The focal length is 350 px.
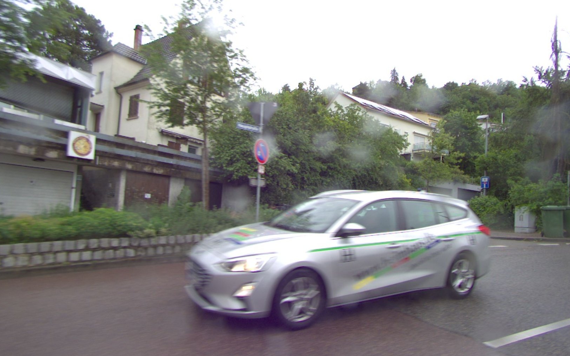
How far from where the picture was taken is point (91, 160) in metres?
15.2

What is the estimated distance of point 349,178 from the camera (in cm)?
2522

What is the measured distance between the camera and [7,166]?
1372cm

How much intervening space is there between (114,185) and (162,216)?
36.4 feet

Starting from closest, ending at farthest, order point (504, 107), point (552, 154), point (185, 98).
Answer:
point (185, 98)
point (552, 154)
point (504, 107)

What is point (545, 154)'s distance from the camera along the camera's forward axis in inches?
607

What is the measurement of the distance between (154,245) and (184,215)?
0.93 meters

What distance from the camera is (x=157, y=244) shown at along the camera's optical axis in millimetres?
6469

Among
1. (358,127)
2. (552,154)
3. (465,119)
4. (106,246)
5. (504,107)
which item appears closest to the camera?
(106,246)

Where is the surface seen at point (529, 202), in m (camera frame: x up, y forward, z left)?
(-0.97, 14.16, -9.86)

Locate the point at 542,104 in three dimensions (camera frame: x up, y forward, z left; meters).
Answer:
(3.55, 17.83, -12.95)

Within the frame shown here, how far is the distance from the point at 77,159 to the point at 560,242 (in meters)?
18.2

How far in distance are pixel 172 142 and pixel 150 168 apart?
15.8 feet

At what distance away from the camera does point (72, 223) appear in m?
5.77

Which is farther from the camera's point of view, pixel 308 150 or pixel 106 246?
pixel 308 150

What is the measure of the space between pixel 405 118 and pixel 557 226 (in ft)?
133

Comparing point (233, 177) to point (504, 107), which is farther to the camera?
point (504, 107)

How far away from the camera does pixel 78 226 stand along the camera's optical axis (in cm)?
580

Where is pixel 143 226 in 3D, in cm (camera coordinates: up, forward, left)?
(-88, 643, 267)

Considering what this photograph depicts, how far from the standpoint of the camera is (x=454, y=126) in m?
53.4

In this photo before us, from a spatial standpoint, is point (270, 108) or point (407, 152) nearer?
point (270, 108)

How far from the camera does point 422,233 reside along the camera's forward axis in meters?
4.57

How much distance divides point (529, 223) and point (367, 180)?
14344 mm
